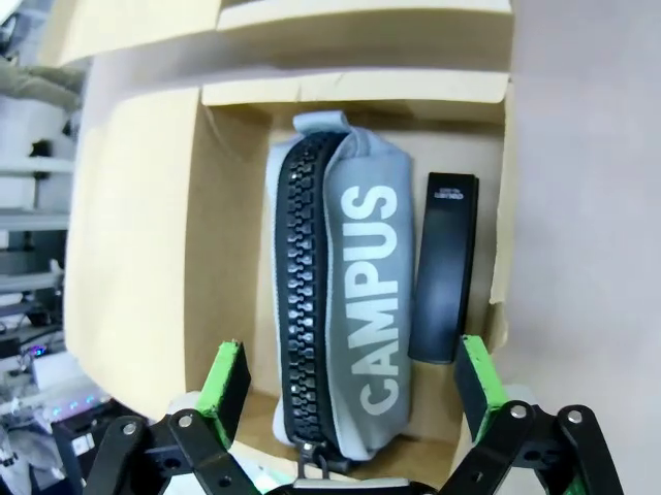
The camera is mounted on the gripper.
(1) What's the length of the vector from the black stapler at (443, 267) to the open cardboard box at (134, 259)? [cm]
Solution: approximately 21.1 centimeters
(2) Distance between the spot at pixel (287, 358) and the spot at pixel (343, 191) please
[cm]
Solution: approximately 9.9 centimeters
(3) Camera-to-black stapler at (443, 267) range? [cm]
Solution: approximately 21.3 centimeters
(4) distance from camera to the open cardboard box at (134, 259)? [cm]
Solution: approximately 24.7 centimeters
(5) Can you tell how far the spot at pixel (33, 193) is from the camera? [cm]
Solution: approximately 208.3 centimeters
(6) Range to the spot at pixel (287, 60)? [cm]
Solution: approximately 25.5 centimeters
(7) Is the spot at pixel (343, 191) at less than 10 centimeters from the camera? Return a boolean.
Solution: false
